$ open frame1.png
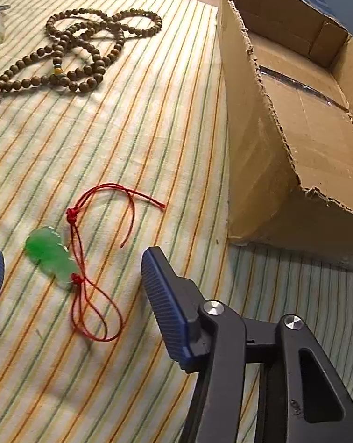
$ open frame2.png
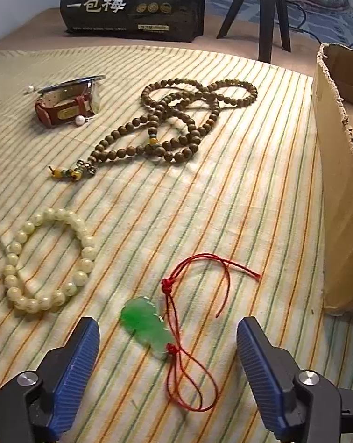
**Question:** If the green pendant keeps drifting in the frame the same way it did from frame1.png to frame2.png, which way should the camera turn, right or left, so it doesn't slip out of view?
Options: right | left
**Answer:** right

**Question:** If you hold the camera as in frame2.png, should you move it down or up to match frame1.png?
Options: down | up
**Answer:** down

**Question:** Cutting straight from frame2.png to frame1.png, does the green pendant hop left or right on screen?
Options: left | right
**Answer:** left

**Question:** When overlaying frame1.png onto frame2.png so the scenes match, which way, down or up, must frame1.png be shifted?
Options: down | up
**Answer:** down

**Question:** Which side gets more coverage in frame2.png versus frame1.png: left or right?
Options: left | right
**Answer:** left

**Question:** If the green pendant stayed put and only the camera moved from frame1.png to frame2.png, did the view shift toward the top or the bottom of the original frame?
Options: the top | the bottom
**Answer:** the top

